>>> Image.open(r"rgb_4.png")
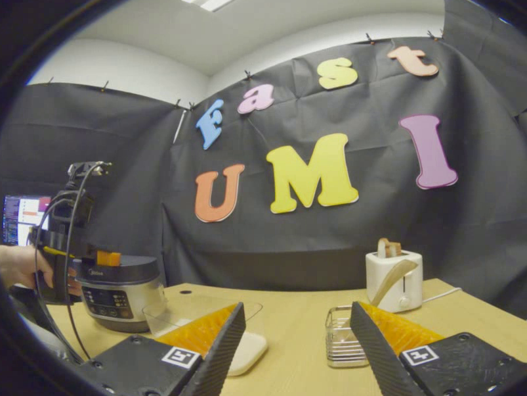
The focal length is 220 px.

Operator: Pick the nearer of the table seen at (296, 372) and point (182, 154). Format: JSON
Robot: {"estimate": "table seen at (296, 372)"}
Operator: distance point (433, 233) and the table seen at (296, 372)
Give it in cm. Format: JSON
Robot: {"estimate_cm": 62.3}
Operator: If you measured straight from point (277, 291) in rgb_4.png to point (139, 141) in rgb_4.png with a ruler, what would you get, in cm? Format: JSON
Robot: {"estimate_cm": 123.5}
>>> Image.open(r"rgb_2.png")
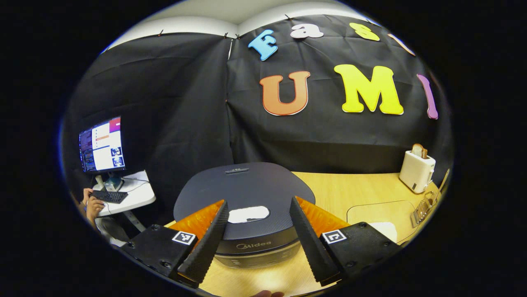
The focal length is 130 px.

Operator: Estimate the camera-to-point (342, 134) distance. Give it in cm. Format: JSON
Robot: {"estimate_cm": 51.3}
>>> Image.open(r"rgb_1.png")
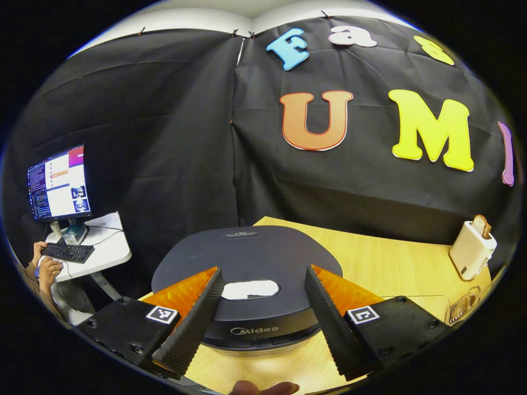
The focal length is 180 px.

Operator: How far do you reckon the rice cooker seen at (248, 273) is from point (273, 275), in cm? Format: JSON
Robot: {"estimate_cm": 2.6}
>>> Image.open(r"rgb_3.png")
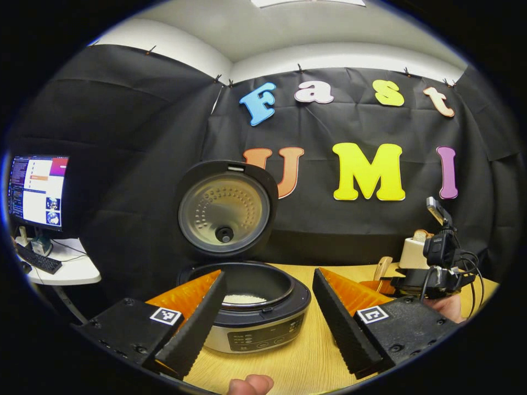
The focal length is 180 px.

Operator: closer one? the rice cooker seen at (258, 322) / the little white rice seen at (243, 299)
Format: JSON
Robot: {"estimate": "rice cooker"}
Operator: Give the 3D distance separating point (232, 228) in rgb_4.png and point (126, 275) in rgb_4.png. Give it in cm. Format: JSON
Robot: {"estimate_cm": 60.0}
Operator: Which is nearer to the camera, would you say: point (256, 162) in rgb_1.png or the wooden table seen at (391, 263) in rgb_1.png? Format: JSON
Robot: {"estimate": "wooden table seen at (391, 263) in rgb_1.png"}
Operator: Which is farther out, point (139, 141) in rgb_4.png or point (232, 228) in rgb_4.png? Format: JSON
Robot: {"estimate": "point (139, 141) in rgb_4.png"}
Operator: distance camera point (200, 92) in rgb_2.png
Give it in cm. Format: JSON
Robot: {"estimate_cm": 71.9}
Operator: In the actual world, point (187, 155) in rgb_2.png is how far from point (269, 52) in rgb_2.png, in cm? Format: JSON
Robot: {"estimate_cm": 93.5}
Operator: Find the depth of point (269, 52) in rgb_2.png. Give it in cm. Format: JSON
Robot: {"estimate_cm": 61.3}
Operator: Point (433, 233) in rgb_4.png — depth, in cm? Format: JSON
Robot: {"estimate_cm": 53.2}
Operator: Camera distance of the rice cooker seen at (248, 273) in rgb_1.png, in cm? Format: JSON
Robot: {"estimate_cm": 15.9}
